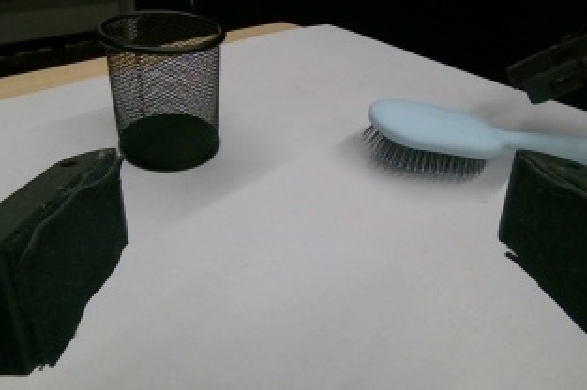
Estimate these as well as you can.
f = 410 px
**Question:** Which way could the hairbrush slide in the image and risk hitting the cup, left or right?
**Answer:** left

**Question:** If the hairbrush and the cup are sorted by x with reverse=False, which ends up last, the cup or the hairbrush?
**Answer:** the hairbrush

